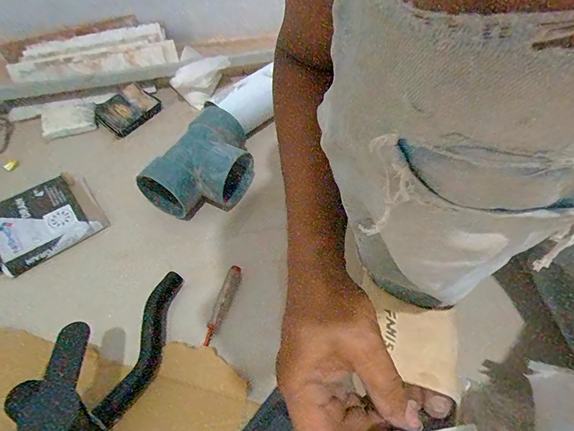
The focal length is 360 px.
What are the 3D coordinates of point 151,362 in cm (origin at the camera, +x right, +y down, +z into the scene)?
(-14.8, 16.0, 39.8)

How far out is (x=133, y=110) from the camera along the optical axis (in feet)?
2.089

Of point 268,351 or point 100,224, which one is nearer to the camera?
point 268,351

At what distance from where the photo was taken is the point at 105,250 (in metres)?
0.500

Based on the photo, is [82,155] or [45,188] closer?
[45,188]

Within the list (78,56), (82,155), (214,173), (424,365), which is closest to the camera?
(424,365)

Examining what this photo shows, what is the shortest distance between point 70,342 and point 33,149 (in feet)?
1.245

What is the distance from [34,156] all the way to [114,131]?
12.4 cm

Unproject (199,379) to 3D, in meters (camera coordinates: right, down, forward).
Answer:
(-0.097, 0.183, 0.406)

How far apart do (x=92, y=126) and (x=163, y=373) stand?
441 mm

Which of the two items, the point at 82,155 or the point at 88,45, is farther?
the point at 88,45

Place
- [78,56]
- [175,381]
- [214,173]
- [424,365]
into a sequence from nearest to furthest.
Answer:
[424,365], [175,381], [214,173], [78,56]

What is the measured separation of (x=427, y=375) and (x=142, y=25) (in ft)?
2.482

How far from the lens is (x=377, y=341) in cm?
23.2

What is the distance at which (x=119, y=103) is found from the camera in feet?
2.110

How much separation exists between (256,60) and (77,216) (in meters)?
0.428

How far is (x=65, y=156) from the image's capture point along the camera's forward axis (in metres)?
0.582

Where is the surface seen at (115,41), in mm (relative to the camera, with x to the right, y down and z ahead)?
(-325, -330, 692)

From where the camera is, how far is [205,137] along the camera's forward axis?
514 millimetres

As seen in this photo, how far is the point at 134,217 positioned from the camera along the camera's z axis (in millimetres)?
525

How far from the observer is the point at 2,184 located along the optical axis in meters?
0.556

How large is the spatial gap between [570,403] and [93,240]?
0.582m

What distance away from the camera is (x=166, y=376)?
0.398 m
